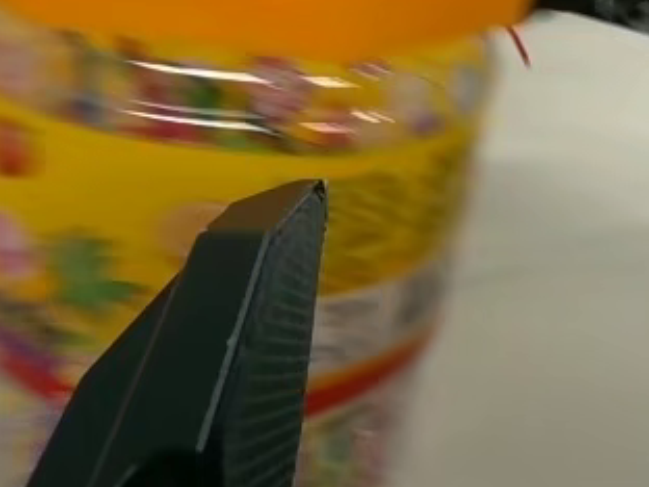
pixel <109, 242> depth value (centimeters) = 15.6
line length pixel <267, 194> to pixel <258, 57> (centimeters) = 4.3
pixel <417, 298> depth value (centimeters) = 18.3
distance camera to pixel <281, 456> (centimeters) = 7.9
range to pixel <267, 194> (centimeters) = 10.1
point-to-point distance pixel <146, 138>–pixel <281, 456> (centimeters) = 7.9
lens-to-pixel <242, 138> distance (centimeters) = 14.4
